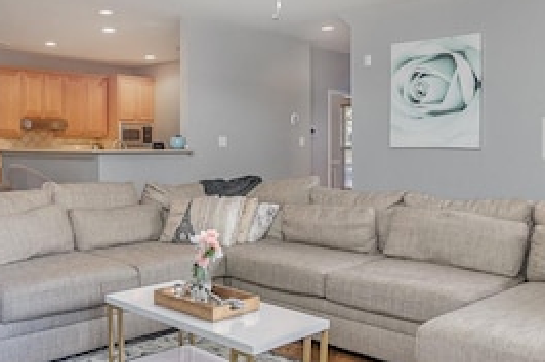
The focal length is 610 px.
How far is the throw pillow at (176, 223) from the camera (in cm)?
442.6
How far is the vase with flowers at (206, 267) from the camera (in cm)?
292.4
